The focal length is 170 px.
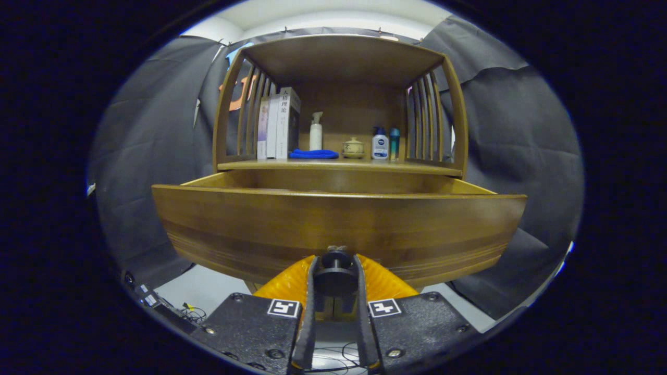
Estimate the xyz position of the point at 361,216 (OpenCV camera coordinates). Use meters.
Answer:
(0.020, 0.026, 0.143)

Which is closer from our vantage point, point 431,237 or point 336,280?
point 336,280

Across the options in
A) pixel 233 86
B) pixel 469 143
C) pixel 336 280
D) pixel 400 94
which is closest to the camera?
pixel 336 280

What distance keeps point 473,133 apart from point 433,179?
2.053 ft

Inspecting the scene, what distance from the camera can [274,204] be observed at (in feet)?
0.450

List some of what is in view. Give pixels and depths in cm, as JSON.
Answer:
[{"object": "countertop", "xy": [338, 166], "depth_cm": 28.7}, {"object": "drawer", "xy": [338, 229], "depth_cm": 14.5}]

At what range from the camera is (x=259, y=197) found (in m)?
0.135

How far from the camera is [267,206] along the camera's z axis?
13.7 cm

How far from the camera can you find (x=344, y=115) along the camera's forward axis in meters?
0.586

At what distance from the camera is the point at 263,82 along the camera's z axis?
15.97 inches

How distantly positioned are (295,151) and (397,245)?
1.422 ft

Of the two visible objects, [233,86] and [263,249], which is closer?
[263,249]

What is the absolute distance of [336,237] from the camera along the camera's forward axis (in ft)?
0.481

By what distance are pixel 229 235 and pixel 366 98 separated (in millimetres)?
674

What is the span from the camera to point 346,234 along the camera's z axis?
0.146 m

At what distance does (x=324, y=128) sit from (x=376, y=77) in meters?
0.316

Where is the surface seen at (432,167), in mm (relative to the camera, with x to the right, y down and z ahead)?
(208, -59, 327)

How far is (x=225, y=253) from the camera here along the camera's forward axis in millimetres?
147
